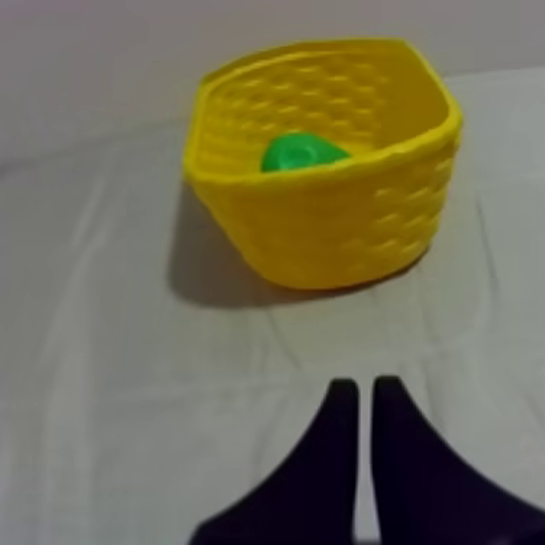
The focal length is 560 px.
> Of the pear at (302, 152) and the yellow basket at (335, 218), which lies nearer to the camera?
the yellow basket
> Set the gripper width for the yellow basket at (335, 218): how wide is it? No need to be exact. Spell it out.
eighteen centimetres
